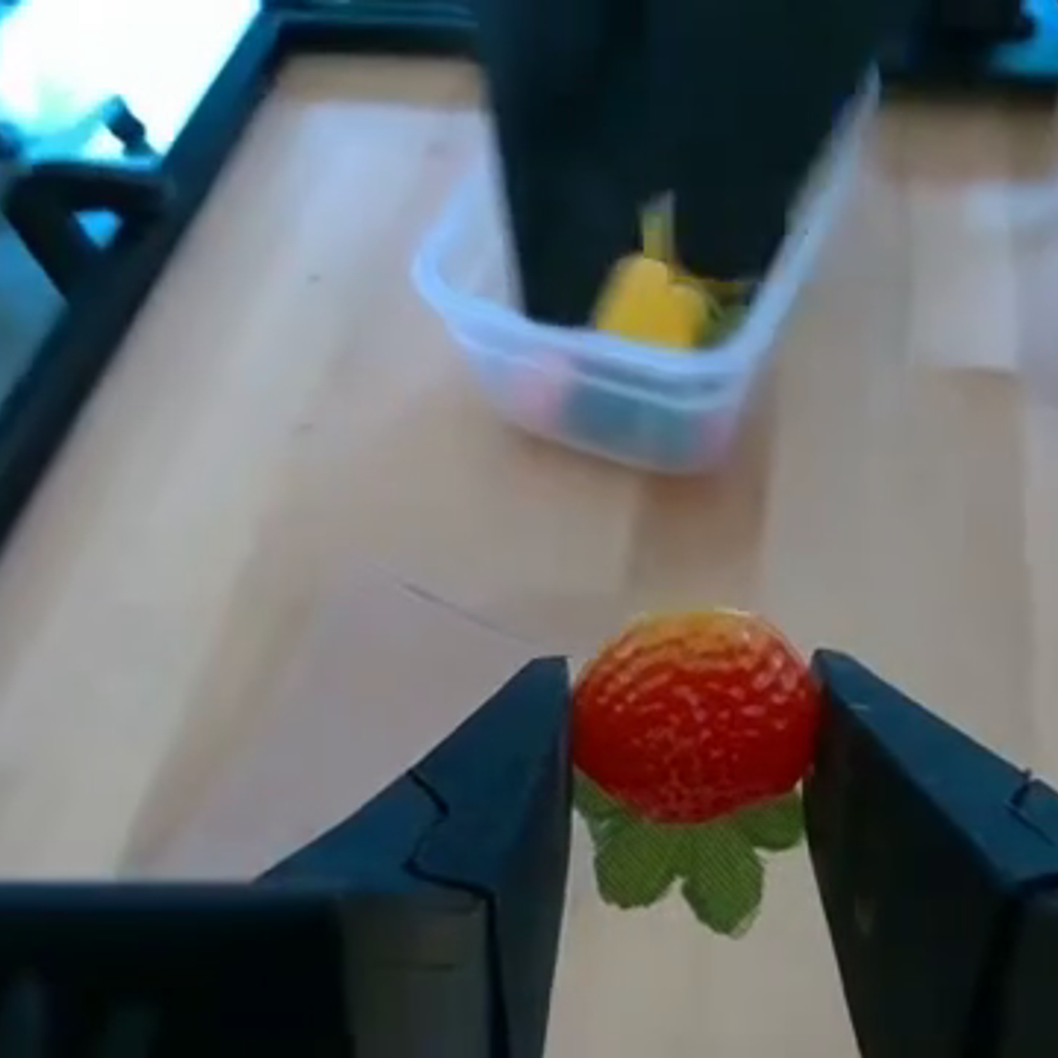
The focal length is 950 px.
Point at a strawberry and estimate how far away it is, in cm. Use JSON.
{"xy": [697, 692], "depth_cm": 9.4}
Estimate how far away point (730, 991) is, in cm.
26.9
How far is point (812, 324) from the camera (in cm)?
39.8
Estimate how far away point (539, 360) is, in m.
0.31
